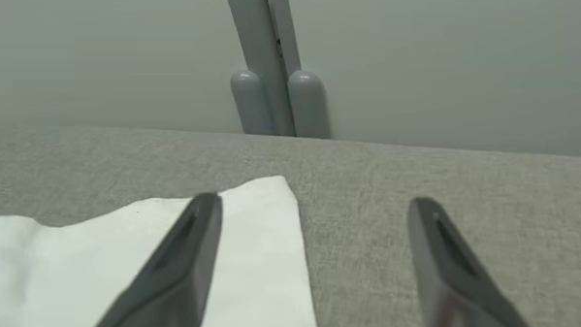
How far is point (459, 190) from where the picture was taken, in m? about 0.222 m
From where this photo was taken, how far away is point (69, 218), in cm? about 24.0 cm
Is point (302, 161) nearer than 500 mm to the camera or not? yes
